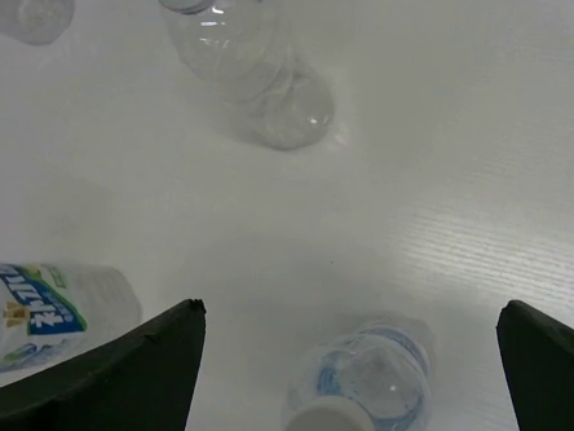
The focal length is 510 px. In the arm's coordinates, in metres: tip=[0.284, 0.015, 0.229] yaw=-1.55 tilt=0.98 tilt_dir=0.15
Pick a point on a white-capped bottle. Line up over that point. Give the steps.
White-capped bottle: at (228, 25)
Where the gripper would land: (416, 302)
Offset right in the picture ~ -0.076 m
Offset up in the picture ~ 0.139 m
Picture right, in the arm's axes = (cos(yaw), sin(yaw)) = (cos(-1.55), sin(-1.55)) = (0.021, -1.000)
Picture up, in the arm's axes = (-sin(yaw), cos(yaw)) = (1.000, 0.021)
Move = offset right * picture right + offset up * picture up = -0.076 * (0.021, -1.000) + 0.139 * (1.000, 0.021) = (0.137, 0.079) m
Goal = tip + move = (0.284, 0.015) + (0.137, 0.079) = (0.421, 0.094) m
Distance to move = sqrt(0.137**2 + 0.079**2) = 0.158 m
Lined up already (within 0.02 m)? 0.158 >= 0.02, so no
